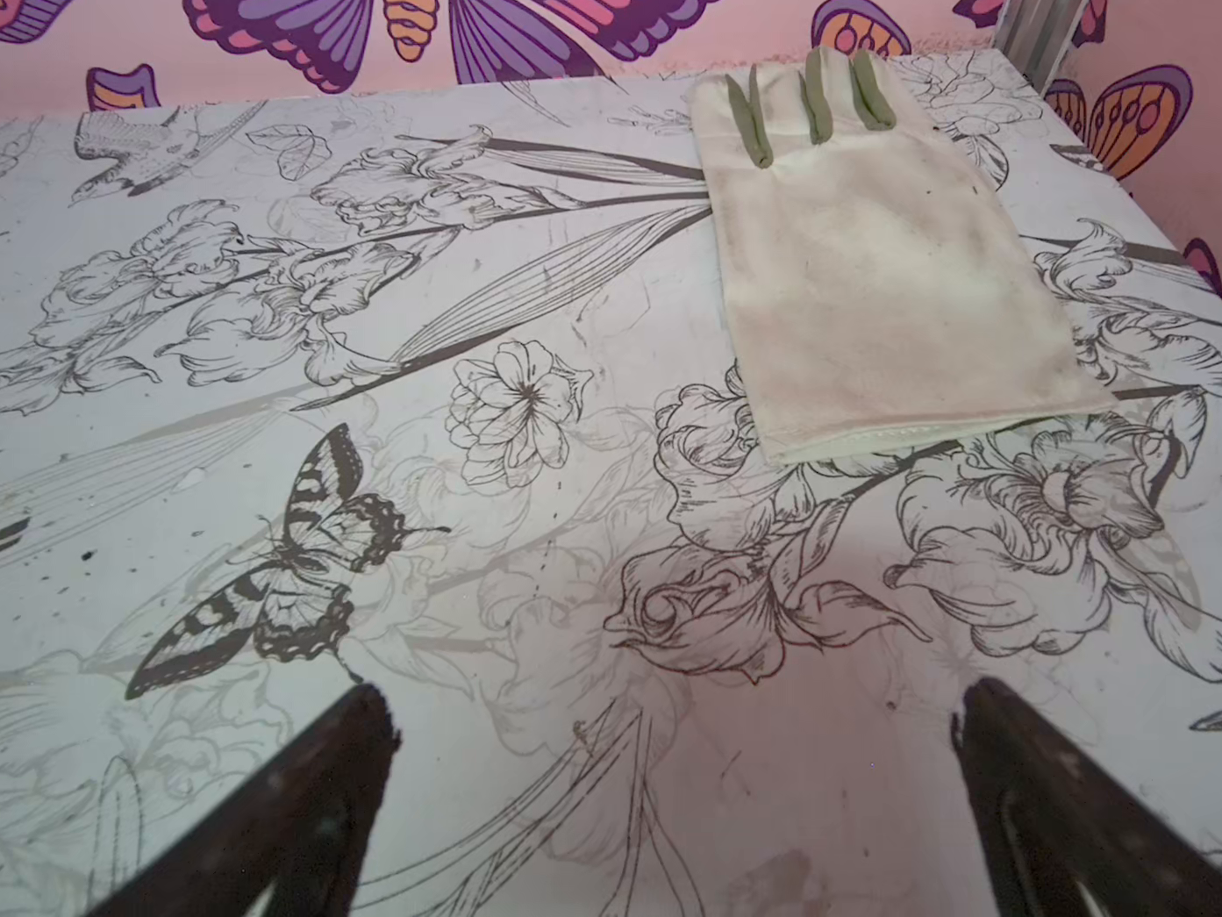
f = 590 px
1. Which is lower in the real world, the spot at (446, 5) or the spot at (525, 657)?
spot at (525, 657)
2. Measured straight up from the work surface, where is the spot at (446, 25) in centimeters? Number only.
2.1
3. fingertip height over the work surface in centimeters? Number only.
7.5
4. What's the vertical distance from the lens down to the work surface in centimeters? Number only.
18.1
